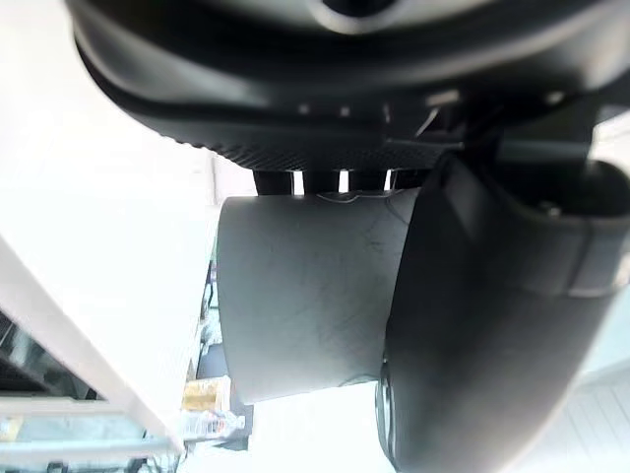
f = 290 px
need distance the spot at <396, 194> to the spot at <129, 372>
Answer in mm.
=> The spot at <129, 372> lies at a distance from the spot at <396, 194> of about 441 mm.
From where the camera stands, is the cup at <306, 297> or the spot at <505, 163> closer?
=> Between the cup at <306, 297> and the spot at <505, 163>, the one that comes first in depth is the spot at <505, 163>.
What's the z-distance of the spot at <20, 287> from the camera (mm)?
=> The spot at <20, 287> sits 195 mm from the camera.
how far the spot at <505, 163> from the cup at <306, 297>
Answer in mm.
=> A string stretched from the spot at <505, 163> to the cup at <306, 297> would measure 58 mm.
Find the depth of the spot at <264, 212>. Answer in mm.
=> In this image, the depth of the spot at <264, 212> is roughly 96 mm.
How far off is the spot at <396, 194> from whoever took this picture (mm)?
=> The distance between the lens and the spot at <396, 194> is 102 mm.
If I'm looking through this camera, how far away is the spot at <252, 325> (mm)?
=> From the look of it, the spot at <252, 325> is 83 mm from the camera.
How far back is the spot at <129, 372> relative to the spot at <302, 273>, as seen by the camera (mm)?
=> The depth of the spot at <129, 372> minus the depth of the spot at <302, 273> comes out to 301 mm.
